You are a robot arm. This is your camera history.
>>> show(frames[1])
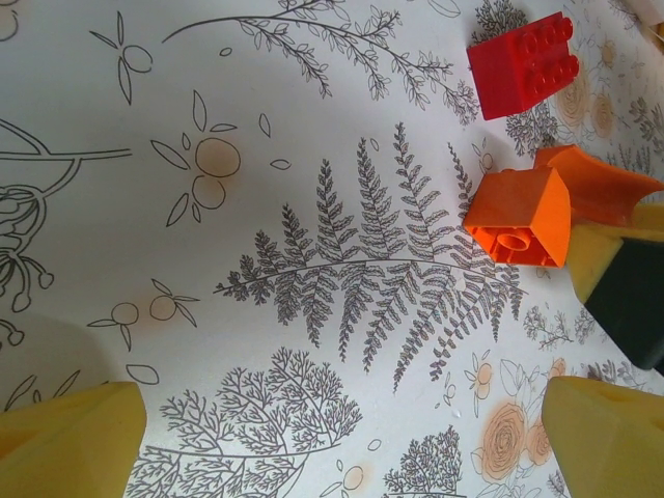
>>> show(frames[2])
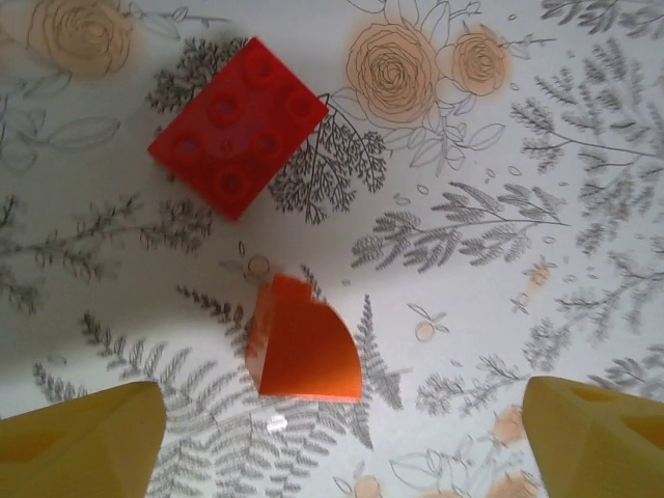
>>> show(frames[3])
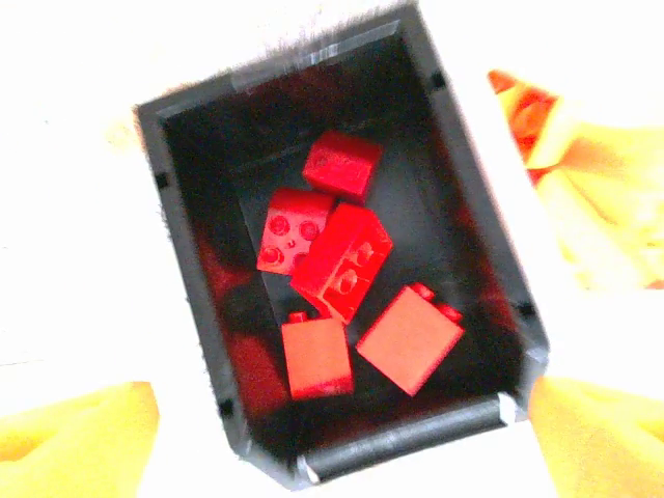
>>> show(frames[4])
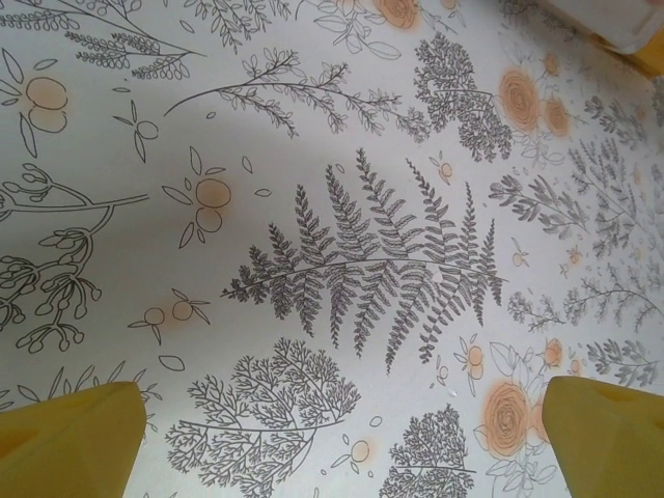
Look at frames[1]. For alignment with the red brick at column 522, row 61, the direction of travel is right.
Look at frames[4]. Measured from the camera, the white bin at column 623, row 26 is 27.2 cm away.
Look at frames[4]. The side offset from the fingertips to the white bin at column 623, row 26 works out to 19.2 cm to the right.
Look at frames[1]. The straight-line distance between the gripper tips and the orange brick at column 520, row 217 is 10.5 cm.
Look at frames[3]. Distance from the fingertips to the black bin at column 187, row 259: 8.9 cm.
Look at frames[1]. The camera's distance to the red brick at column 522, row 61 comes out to 16.3 cm.
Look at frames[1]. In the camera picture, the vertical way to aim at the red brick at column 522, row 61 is up.
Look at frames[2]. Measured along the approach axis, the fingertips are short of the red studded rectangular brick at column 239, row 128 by 5.4 cm.
